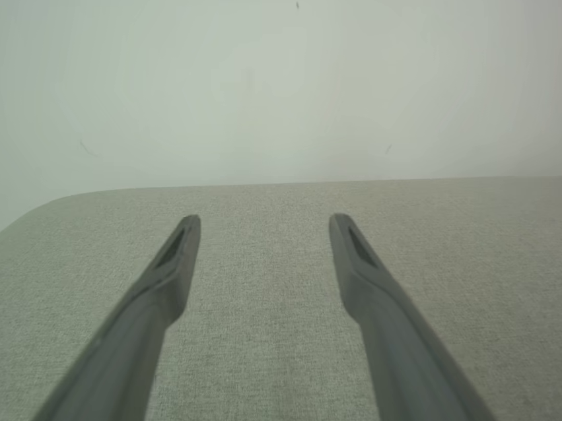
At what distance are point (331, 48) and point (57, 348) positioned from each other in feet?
1.907

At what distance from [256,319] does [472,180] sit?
428 mm

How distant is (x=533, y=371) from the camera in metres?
0.214

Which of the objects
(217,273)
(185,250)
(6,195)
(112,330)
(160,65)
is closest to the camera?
(112,330)

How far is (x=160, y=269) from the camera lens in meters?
0.083

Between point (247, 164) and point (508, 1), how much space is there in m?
0.542

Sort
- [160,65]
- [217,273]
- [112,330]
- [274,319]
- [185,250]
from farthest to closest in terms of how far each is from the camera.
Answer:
[160,65] > [217,273] > [274,319] > [185,250] > [112,330]

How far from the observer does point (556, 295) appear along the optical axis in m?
0.270

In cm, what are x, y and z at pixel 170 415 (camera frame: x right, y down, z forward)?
(-6.8, 12.5, 18.7)

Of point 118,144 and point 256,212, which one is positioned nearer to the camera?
point 256,212

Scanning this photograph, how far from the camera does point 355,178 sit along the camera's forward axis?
0.688 metres

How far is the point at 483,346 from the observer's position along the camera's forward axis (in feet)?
0.750

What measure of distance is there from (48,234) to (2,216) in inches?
17.07

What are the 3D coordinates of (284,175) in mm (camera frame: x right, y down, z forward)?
(6, -73, 670)

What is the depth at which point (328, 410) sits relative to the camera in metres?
0.192

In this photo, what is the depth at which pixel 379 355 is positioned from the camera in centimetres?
7.2

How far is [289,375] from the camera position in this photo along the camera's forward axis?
209mm

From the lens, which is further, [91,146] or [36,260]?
[91,146]

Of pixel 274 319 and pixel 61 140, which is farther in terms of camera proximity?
pixel 61 140

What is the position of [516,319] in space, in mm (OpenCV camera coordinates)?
(180, 83, 248)

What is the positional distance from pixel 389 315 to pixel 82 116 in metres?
0.671

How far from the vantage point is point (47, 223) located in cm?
39.1

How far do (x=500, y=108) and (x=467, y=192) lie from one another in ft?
1.018
